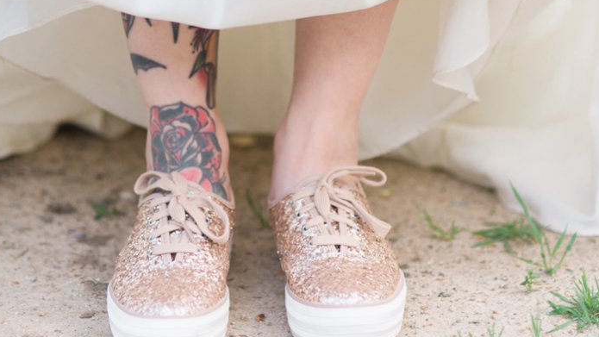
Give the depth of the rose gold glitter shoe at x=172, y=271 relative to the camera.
~1.29 m

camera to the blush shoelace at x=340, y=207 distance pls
~1.36 m

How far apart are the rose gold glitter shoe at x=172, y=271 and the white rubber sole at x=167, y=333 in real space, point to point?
~0.06 m

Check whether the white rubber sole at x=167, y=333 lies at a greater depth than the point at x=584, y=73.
no

